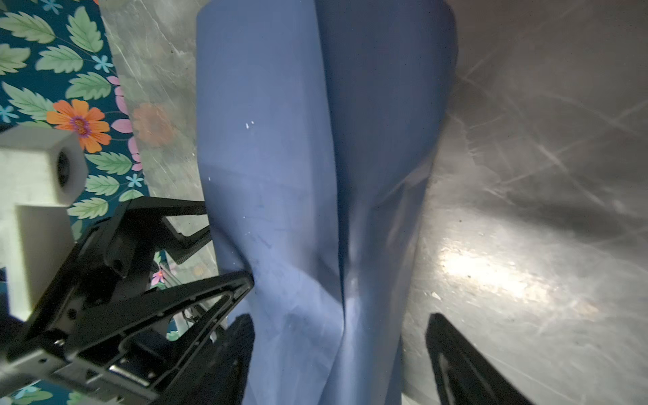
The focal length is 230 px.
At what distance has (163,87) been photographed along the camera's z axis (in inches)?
13.78

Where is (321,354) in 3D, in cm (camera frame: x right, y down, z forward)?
(-1.0, 8.0, 12.1)

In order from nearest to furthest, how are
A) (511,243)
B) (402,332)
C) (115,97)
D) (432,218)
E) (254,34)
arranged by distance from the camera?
(254,34)
(511,243)
(432,218)
(402,332)
(115,97)

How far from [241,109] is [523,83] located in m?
0.13

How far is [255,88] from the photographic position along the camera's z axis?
0.10 m

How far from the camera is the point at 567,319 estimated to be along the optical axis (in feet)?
0.38

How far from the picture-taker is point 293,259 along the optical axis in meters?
0.12

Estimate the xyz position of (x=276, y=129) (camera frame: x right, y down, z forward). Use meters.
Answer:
(-0.028, -0.028, 0.100)

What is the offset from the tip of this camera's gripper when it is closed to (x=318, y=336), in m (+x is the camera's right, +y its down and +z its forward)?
(-0.010, 0.020, 0.026)

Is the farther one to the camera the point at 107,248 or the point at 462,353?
the point at 107,248

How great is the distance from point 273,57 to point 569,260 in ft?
0.53

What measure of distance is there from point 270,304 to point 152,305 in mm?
61

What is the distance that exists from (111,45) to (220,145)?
0.57 meters

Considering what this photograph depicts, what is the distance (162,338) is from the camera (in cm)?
13.7

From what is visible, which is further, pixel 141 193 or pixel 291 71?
pixel 141 193

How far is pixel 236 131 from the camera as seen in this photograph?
4.69 inches

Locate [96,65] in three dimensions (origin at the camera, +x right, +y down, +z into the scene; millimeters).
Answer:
(-546, -272, 505)

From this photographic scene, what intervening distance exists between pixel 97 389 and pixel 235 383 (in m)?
0.10

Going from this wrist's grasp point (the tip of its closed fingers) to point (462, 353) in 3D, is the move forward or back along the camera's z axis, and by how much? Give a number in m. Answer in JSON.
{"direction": "back", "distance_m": 0.018}

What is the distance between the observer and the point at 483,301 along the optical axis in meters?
0.14

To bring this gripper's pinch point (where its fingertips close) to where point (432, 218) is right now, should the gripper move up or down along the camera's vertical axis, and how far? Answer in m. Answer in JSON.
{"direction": "up", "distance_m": 0.037}

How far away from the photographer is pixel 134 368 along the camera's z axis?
123 mm

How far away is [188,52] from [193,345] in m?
0.30

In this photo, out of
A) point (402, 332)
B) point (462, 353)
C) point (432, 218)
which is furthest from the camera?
point (402, 332)

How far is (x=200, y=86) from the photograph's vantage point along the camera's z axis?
135 millimetres

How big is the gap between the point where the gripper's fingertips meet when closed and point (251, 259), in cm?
7.4

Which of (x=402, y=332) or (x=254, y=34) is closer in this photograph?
(x=254, y=34)
